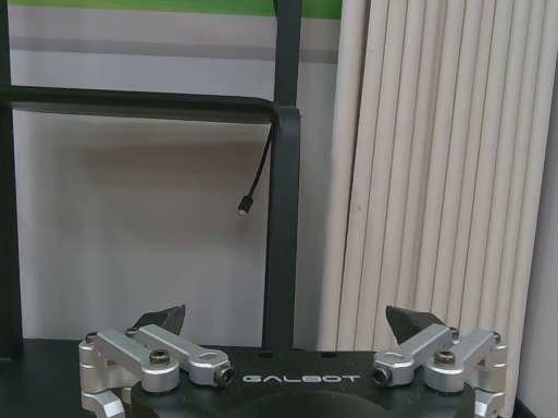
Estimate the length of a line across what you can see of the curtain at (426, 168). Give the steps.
True size ≈ 37.0 cm
Edge pixels: (333, 157), (542, 182)
Apparent size = √((542 - 333)² + (182 - 157)²) = 210 px
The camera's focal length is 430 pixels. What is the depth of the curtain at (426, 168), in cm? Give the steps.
Depth = focal length × true size / apparent size = 430 × 37.0 / 210 = 75.8 cm
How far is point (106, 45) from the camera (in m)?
0.860
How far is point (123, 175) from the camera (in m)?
0.903
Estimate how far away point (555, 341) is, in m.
0.737
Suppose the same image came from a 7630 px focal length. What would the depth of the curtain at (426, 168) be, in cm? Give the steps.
Depth = focal length × true size / apparent size = 7630 × 37.0 / 210 = 1344.3 cm
